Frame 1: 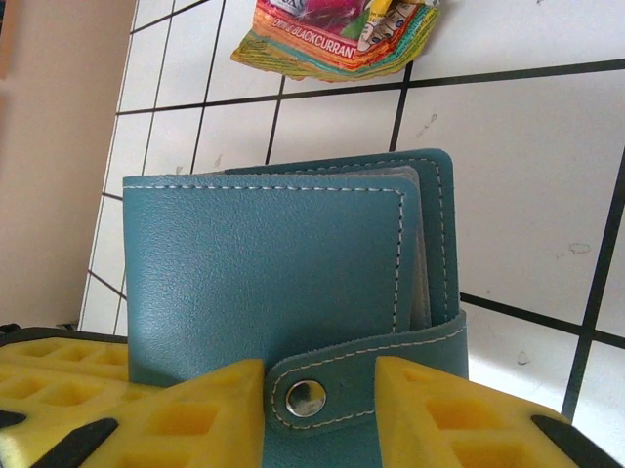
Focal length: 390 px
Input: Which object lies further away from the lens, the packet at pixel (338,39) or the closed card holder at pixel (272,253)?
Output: packet
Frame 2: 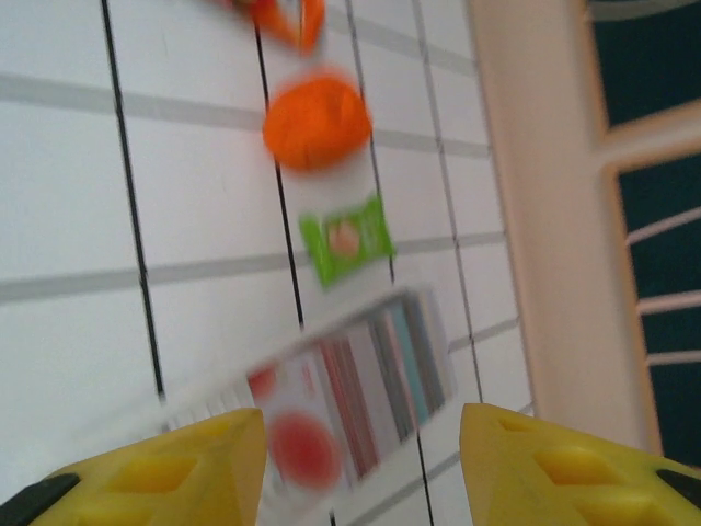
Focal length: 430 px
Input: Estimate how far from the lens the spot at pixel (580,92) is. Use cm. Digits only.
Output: 46.2
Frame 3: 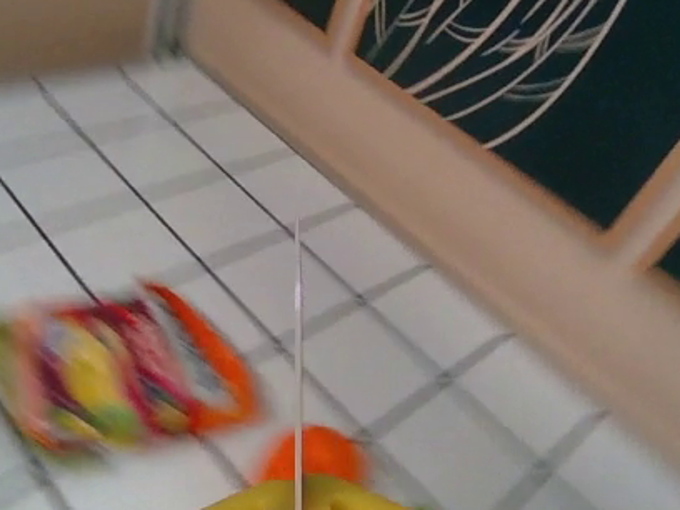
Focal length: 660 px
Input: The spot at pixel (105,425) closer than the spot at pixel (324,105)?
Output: Yes
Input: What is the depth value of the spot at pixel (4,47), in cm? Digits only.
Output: 70.6
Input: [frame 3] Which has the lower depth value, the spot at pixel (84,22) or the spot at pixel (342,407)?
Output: spot at pixel (342,407)
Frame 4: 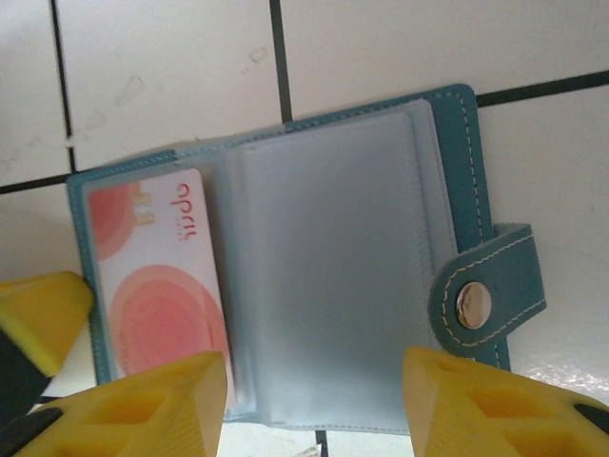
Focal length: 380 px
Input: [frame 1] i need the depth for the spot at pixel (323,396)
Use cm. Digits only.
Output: 8.4
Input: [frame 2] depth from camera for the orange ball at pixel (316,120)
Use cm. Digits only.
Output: 27.3
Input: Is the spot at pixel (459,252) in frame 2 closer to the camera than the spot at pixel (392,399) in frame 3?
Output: Yes
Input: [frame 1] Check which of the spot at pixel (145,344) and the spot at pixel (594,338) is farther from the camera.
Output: spot at pixel (594,338)
